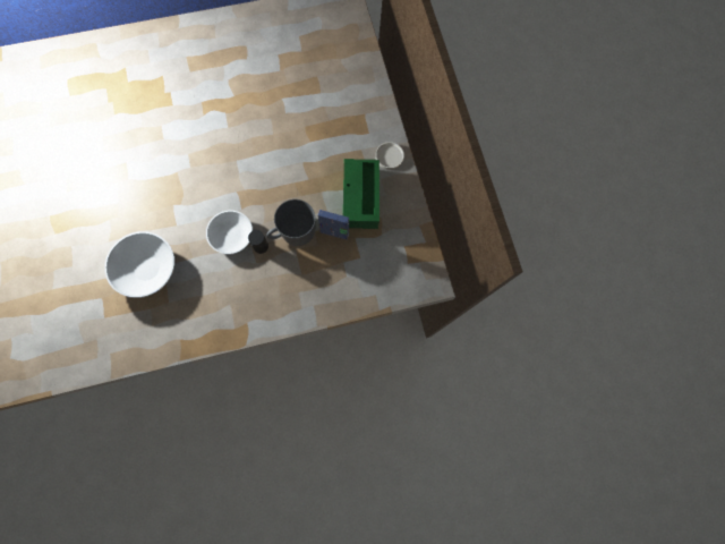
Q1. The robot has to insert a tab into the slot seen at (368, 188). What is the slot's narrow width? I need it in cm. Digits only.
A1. 2.9

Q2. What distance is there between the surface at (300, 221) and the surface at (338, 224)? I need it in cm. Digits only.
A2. 13.4

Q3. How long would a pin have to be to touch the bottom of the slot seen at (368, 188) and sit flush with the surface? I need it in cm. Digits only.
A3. 2.4

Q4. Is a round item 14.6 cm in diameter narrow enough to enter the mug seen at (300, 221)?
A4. No

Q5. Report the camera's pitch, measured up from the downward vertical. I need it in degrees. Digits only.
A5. 15

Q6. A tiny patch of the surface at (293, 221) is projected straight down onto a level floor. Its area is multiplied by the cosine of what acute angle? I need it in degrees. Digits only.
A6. 1

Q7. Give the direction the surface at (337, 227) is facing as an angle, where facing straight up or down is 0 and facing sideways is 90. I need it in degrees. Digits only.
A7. 90

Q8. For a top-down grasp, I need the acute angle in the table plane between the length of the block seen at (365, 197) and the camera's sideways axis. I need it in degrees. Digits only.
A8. 89

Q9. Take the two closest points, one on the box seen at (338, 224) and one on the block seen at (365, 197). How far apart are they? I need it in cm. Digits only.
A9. 1.2

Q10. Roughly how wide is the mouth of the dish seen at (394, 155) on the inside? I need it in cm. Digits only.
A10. 6.9

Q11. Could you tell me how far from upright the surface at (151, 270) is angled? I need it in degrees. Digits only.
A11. 89

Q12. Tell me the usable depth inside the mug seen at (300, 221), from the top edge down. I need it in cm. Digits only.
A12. 7.4

